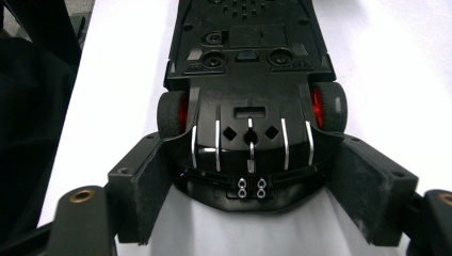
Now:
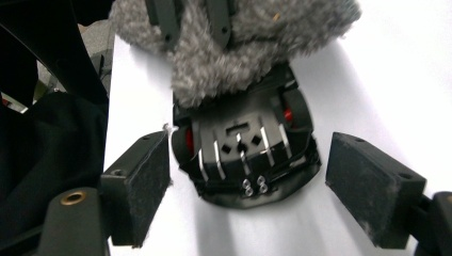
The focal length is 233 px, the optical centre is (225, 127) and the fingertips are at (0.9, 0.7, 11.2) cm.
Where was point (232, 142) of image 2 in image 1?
[240, 127]
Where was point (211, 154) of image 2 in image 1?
[209, 135]
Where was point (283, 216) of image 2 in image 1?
[277, 228]
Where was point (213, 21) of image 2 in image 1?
out of view
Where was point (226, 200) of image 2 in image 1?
[207, 195]
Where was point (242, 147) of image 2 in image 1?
[252, 137]
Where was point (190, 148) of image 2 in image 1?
[181, 122]
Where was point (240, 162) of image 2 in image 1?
[245, 155]
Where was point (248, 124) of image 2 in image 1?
[266, 109]
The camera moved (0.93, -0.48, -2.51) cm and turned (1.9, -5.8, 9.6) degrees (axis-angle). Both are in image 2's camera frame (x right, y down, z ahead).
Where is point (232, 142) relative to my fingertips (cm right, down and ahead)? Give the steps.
Same point in image 1: (240, 127)
Lens distortion: small
Without the rotation = (240, 127) rotated by (-1.9, 5.8, -9.6) degrees = (264, 130)
Disparity in x = 264 − 232 = 32 px
Pixels from centre = 264 − 225 = 39 px
Depth = (focal length × move right − pixels from centre × move ahead) ÷ disparity = (233 × 0.93 − 39 × (-2.51)) ÷ 32 = (216.69 − (-97.89)) ÷ 32 = 314.58 ÷ 32 = 9.8 cm
Right of the camera = (x − centre x) × depth ÷ focal length = (232 − 225) × 9.8 ÷ 233 = 0.3 cm
Down from the camera = (y − centre y) × depth ÷ focal length = (142 − 127) × 9.8 ÷ 233 = 0.6 cm
From the fingertips = (right, down, depth) − fingertips = (0.3, 0.6, 9.8) − (0.9, 0.7, 11.2) = (-0.6, -0.1, -1.4) cm
Is that point where the fingertips would close? yes
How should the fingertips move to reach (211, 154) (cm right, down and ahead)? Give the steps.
Same point in image 1: (209, 135)
Lens distortion: small
Without the rotation = (209, 135) rotated by (-1.9, 5.8, -9.6) degrees = (235, 143)
Disparity in x = 235 − 211 = 24 px
Pixels from centre = 235 − 225 = 10 px
Depth = (focal length × move right − pixels from centre × move ahead) ÷ disparity = (233 × 0.93 − 10 × (-2.51)) ÷ 24 = (216.69 − (-25.1)) ÷ 24 = 241.79 ÷ 24 = 10.1 cm
Right of the camera = (x − centre x) × depth ÷ focal length = (211 − 225) × 10.1 ÷ 233 = -0.6 cm
Down from the camera = (y − centre y) × depth ÷ focal length = (154 − 127) × 10.1 ÷ 233 = 1.2 cm
From the fingertips = (right, down, depth) − fingertips = (-0.6, 1.2, 10.1) − (0.9, 0.7, 11.2) = (-1.5, 0.5, -1.1) cm
Is that point where the fingertips would close? yes
